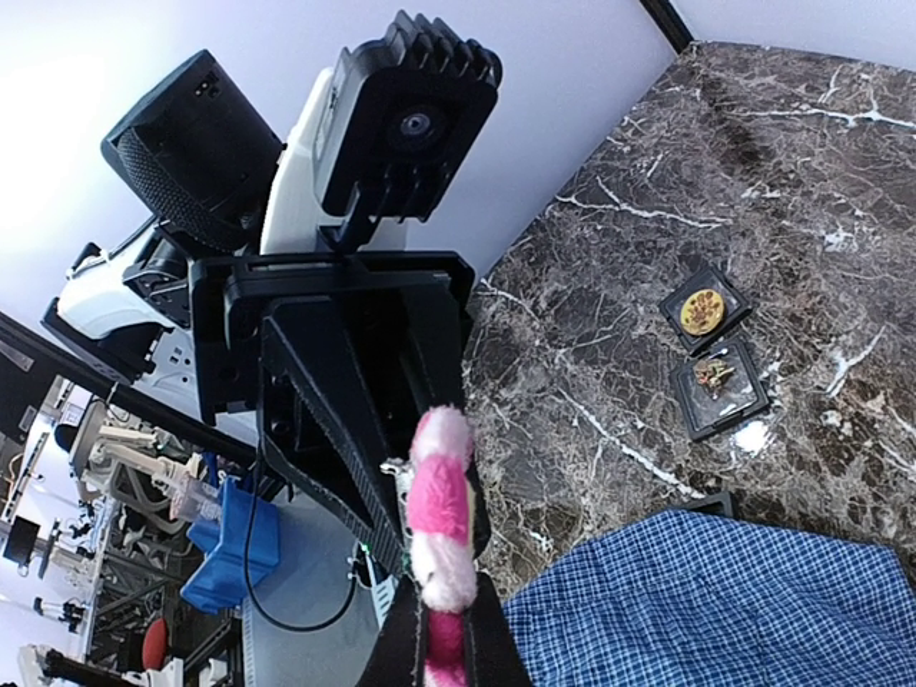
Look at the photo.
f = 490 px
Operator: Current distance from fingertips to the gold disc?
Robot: It's 377 millimetres.
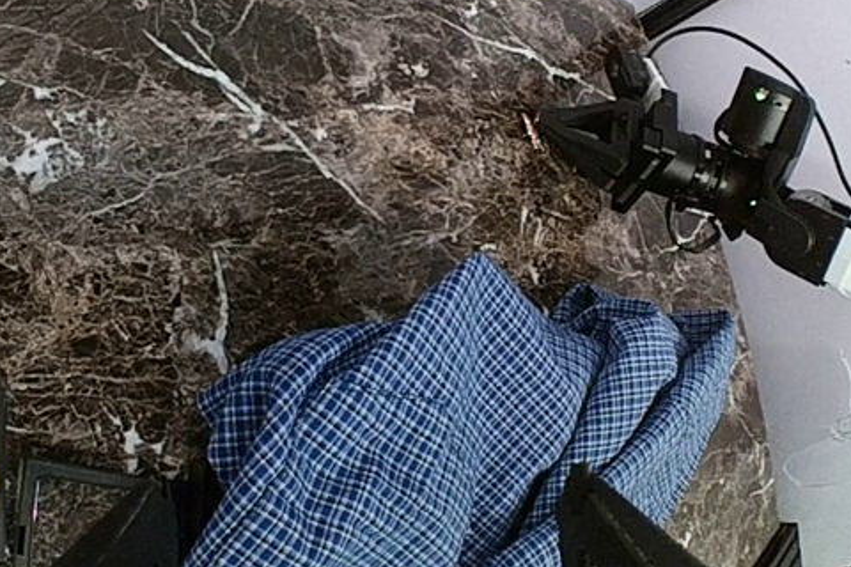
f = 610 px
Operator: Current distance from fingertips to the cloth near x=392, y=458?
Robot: It's 150 millimetres.
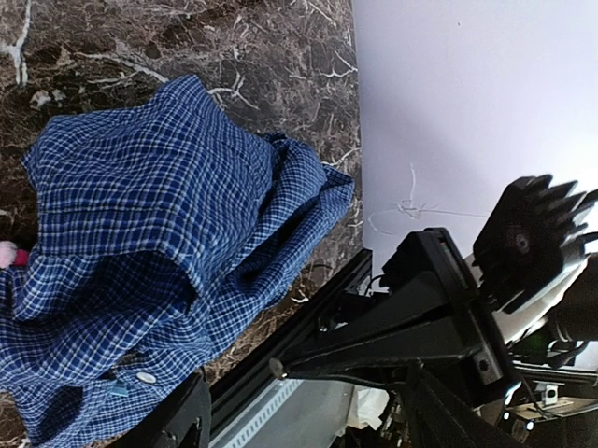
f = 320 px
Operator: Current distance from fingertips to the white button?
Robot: It's 133 millimetres.
